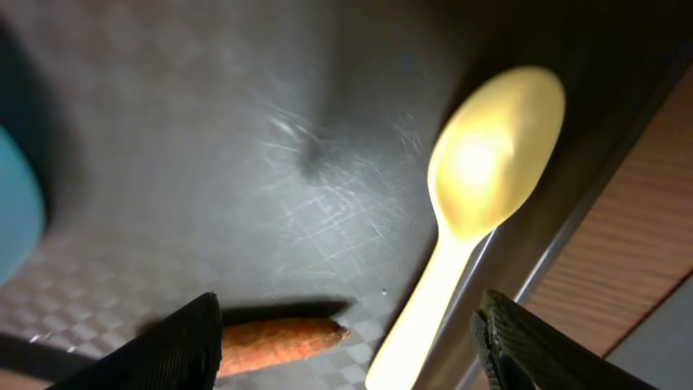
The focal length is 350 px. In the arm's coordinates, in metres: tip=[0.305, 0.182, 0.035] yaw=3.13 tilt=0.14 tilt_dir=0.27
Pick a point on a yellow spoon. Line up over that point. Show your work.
Yellow spoon: at (494, 146)
Going straight down, the gripper lands at: (359, 227)
Error right in the image ≈ 0.041 m
Error up in the image ≈ 0.039 m
Image right, in the arm's axes = (cos(yaw), sin(yaw)) = (cos(3.13), sin(3.13)) = (-1.000, 0.012)
Image up, in the arm's axes = (-sin(yaw), cos(yaw)) = (-0.012, -1.000)
Move = error right × image right + error up × image up = 0.041 × (-1.000, 0.012) + 0.039 × (-0.012, -1.000) = (-0.041, -0.039) m
Goal = tip + move = (0.305, 0.182) + (-0.041, -0.039) = (0.264, 0.143) m
Distance to move = √((-0.041)² + (-0.039)²) = 0.057 m
Already lined up (within 0.02 m)? 0.057 ≥ 0.02, so no
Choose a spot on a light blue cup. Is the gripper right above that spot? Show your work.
Light blue cup: at (23, 218)
Going straight down, the gripper lands at: (359, 227)
Error right in the image ≈ -0.132 m
Error up in the image ≈ 0.002 m
Image right, in the arm's axes = (cos(yaw), sin(yaw)) = (cos(3.13), sin(3.13)) = (-1.000, 0.012)
Image up, in the arm's axes = (-sin(yaw), cos(yaw)) = (-0.012, -1.000)
Move = error right × image right + error up × image up = -0.132 × (-1.000, 0.012) + 0.002 × (-0.012, -1.000) = (0.132, -0.004) m
Goal = tip + move = (0.305, 0.182) + (0.132, -0.004) = (0.437, 0.178) m
Distance to move = √(0.132² + (-0.004)²) = 0.132 m
Lined up (within 0.02 m)? 0.132 ≥ 0.02, so no
